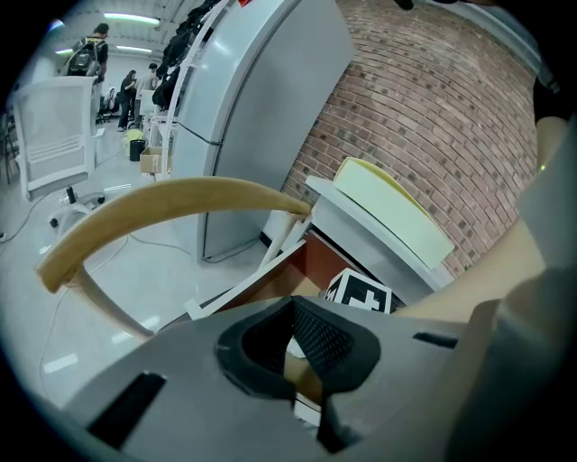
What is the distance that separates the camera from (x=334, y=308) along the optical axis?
0.087m

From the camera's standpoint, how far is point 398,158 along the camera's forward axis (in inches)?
21.33

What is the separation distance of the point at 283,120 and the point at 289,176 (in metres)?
0.422

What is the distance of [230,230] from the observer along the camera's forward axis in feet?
2.552

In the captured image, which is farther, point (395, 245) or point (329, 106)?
point (329, 106)

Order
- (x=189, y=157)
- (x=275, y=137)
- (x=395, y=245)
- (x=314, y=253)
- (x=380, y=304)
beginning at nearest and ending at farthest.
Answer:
(x=380, y=304), (x=395, y=245), (x=314, y=253), (x=189, y=157), (x=275, y=137)

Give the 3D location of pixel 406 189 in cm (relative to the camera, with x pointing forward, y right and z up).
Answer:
(56.3, 60.1, 20.5)

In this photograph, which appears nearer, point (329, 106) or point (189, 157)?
point (189, 157)

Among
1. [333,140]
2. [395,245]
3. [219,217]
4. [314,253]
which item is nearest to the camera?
[395,245]

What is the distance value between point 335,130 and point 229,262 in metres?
1.069

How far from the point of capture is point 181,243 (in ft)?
2.536

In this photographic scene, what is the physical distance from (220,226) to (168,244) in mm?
444

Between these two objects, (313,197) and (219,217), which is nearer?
(219,217)

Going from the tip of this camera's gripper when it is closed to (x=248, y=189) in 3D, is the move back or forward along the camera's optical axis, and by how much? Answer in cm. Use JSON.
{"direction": "forward", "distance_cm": 9.5}

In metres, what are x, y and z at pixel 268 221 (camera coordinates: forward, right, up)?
(1.040, -0.168, 0.061)

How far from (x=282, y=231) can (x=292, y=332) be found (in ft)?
0.751

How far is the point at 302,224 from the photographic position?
32.2cm

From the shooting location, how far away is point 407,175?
543mm

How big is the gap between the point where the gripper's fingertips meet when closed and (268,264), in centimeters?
14.4

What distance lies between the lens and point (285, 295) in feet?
1.037

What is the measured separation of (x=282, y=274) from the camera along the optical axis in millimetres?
359

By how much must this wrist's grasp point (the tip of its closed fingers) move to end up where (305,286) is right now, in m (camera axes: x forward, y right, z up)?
(0.251, 0.035, -0.106)

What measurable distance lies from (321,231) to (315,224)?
0.120 feet

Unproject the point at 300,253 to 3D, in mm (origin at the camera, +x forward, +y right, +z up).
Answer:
(367, 29, -65)

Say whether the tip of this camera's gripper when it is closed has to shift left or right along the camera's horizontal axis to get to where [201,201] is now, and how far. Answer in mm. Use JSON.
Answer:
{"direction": "left", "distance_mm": 122}

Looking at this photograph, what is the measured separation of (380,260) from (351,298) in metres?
0.156

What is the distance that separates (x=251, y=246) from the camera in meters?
1.046
